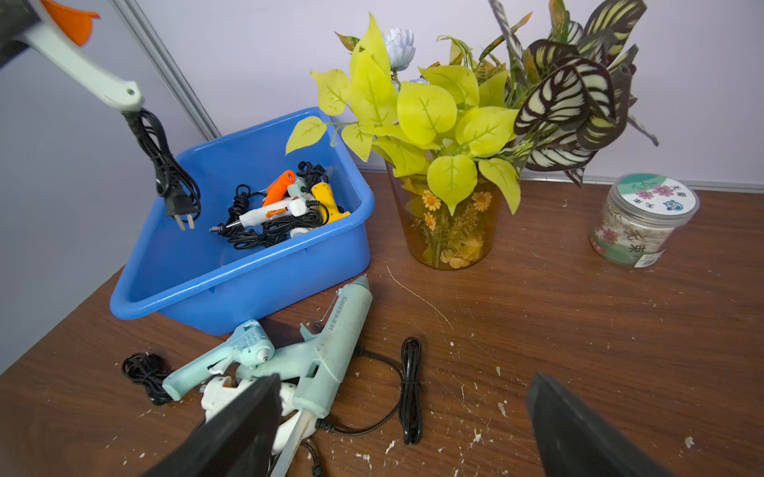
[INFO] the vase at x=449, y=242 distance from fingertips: 28.7 centimetres
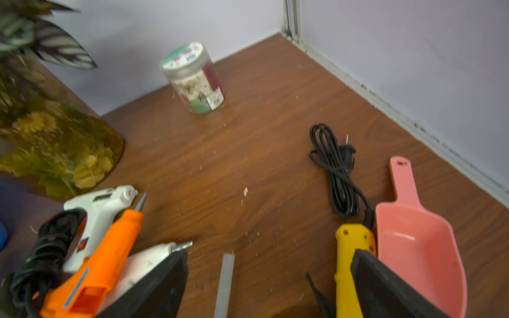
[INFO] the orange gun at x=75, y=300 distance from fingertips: 18.9 centimetres
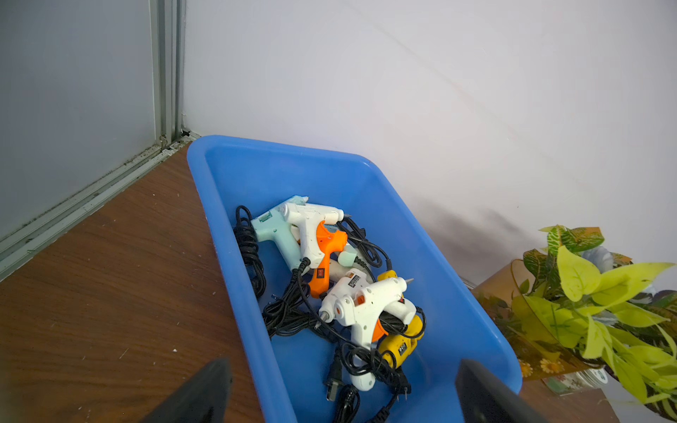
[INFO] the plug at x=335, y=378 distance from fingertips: 22.2 centimetres
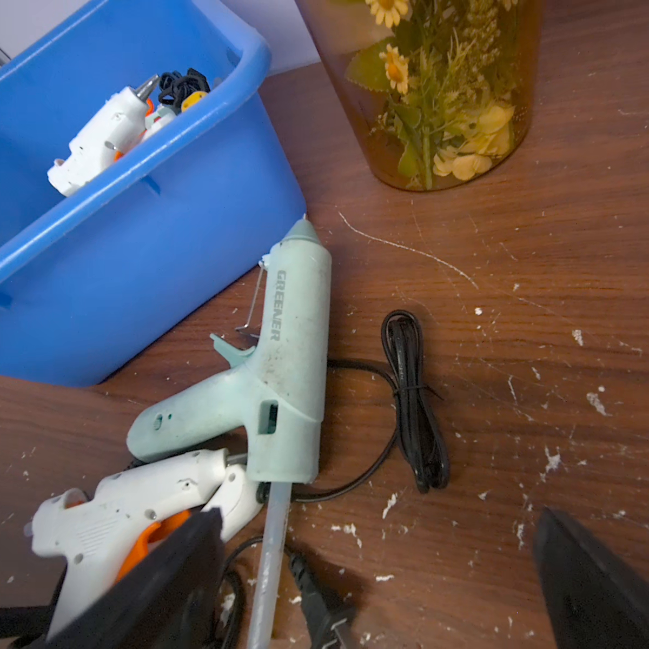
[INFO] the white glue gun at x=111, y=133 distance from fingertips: 37.5 centimetres
